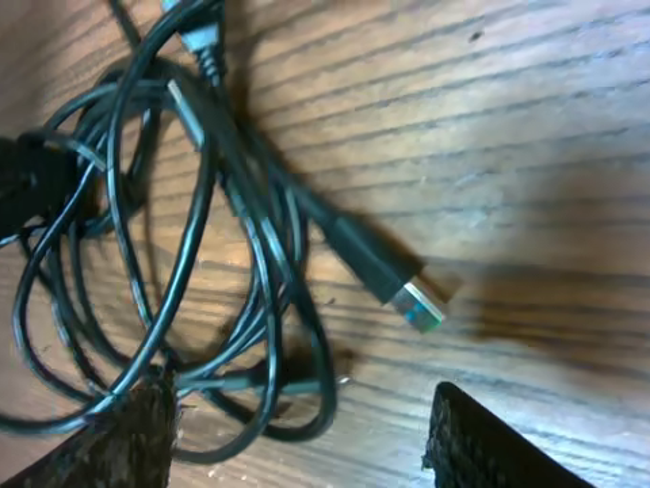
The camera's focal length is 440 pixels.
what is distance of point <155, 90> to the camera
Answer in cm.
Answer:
About 14.0 cm
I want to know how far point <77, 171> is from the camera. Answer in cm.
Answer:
About 16.8 cm
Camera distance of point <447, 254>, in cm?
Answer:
About 11.8 cm
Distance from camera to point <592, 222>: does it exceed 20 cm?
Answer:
No
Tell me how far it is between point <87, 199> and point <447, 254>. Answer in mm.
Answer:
About 145 mm
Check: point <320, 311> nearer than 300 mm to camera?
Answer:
Yes
